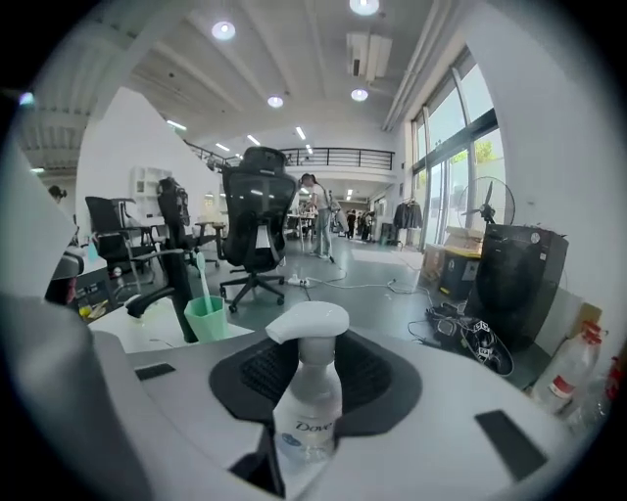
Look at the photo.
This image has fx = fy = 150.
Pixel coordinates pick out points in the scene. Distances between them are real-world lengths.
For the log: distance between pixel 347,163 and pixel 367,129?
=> 1.82 m
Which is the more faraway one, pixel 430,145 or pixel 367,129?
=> pixel 367,129
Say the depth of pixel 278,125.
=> 5.23 m
